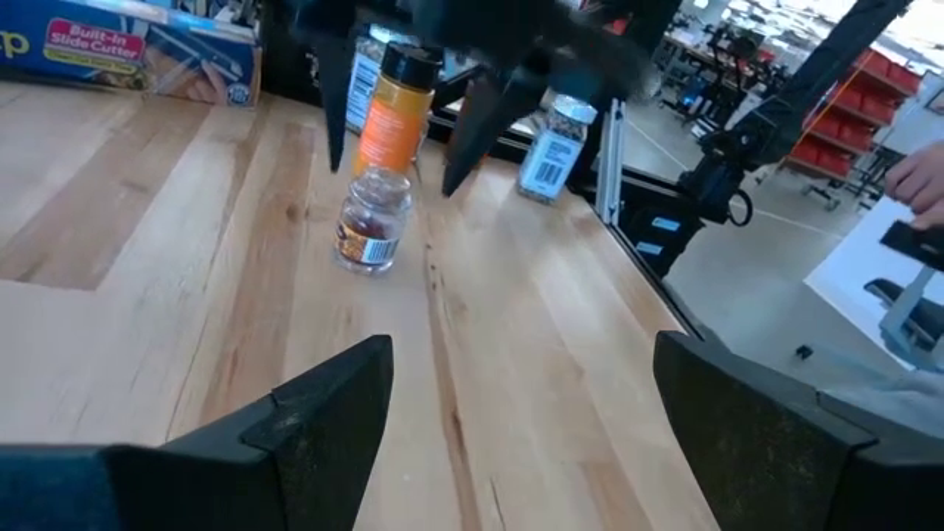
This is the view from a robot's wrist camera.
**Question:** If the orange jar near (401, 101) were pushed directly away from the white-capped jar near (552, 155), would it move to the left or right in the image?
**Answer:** left

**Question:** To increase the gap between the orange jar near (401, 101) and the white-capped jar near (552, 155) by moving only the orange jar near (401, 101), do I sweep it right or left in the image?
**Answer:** left

